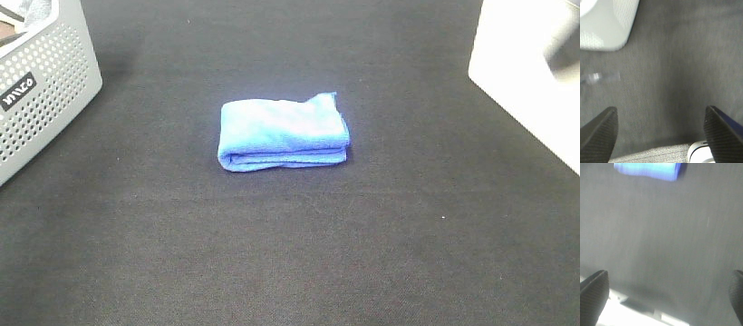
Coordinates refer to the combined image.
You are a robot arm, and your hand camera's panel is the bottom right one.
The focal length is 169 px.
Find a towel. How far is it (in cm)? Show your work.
Position in the image: (647, 169)
Opposite edges: (619, 172), (684, 172)
Size in the image = 684 - 619 = 65 px
Physical size: about 18.3 cm
Depth = focal length * physical size / size in the image = 169 * 18.3 / 65 = 47.6 cm
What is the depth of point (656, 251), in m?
0.423
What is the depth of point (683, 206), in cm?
42.3
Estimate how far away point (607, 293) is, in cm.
11.7
